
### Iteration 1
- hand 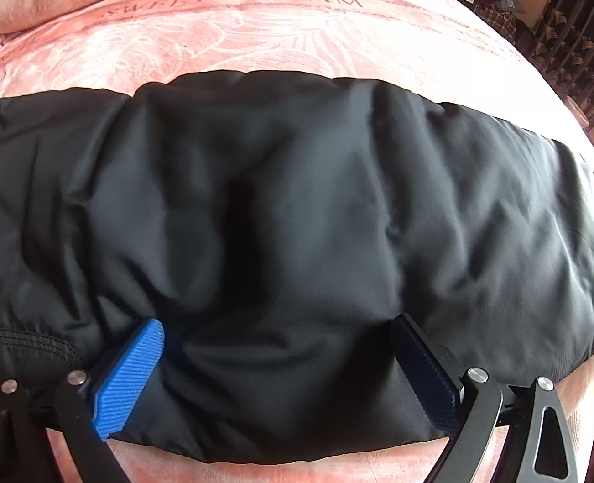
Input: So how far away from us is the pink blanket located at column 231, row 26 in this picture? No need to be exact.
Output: 23 cm
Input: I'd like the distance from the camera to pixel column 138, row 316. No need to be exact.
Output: 10 cm

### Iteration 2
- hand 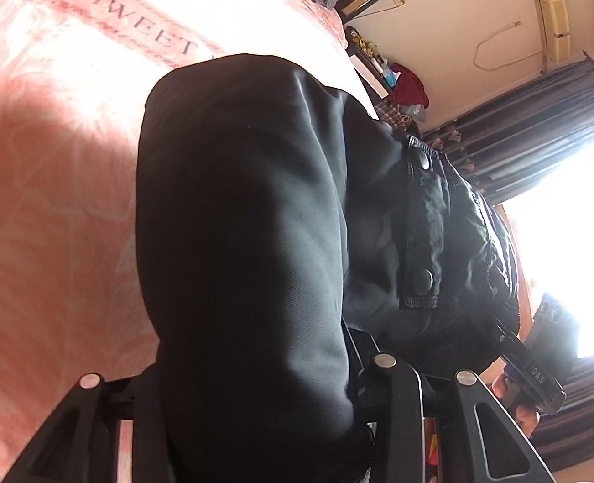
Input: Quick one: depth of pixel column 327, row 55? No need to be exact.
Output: 76 cm
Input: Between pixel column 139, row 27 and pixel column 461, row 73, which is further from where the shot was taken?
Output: pixel column 461, row 73
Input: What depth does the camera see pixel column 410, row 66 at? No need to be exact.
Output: 178 cm
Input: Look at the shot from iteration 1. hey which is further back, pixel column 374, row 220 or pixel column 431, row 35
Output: pixel column 431, row 35
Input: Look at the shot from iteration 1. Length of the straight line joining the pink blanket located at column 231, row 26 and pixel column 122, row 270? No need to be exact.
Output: 28 cm
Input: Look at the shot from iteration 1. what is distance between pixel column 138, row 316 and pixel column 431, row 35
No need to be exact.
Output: 46 cm
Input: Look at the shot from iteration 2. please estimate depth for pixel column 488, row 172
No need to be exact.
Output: 192 cm
